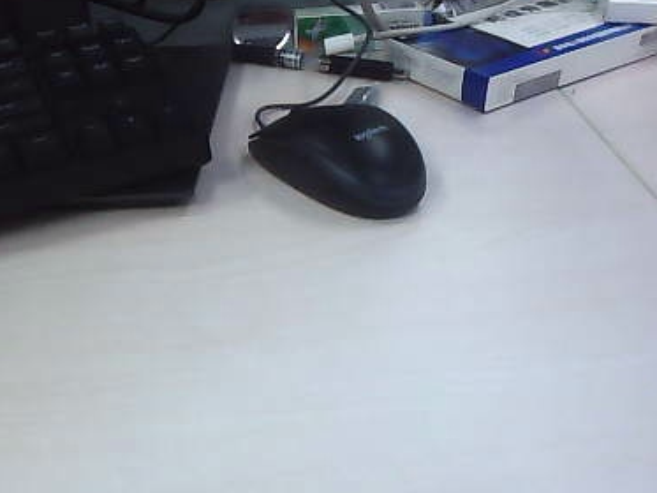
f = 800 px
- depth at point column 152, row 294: 0.349 m
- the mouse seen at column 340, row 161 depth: 0.398 m
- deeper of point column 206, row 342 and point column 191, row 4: point column 191, row 4
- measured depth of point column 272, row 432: 0.281 m
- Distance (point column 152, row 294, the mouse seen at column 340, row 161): 0.116 m
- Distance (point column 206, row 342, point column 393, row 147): 0.143 m
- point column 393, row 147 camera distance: 0.400 m
